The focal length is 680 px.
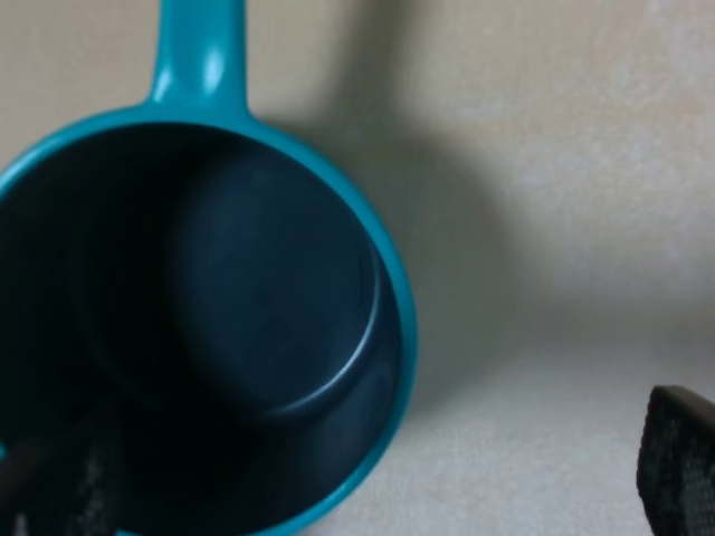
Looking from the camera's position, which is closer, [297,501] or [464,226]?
[297,501]

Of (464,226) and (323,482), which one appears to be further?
(464,226)

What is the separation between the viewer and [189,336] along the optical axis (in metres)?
0.23

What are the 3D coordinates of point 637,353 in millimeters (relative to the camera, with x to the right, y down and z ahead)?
(94, 29, 231)

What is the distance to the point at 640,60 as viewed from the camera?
0.698 feet

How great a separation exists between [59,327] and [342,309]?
0.286 feet

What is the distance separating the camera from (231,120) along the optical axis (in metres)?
0.15

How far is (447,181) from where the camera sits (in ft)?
0.72

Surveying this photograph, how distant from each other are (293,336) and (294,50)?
0.09 metres

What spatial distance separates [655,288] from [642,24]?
3.30 inches

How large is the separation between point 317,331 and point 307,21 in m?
0.10

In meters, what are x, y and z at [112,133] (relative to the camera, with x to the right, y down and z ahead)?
(-0.057, -0.031, 0.157)

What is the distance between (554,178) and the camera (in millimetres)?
220

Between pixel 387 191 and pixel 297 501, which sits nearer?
pixel 297 501

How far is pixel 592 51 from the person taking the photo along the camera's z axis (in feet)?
0.70

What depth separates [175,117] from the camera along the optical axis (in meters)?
0.15

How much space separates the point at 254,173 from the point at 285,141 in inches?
2.72

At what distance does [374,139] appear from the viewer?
0.713ft

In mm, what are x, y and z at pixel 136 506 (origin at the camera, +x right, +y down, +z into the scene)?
(-60, 64, 184)

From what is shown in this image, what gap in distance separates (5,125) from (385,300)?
0.436 ft

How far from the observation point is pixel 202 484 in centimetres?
19.9
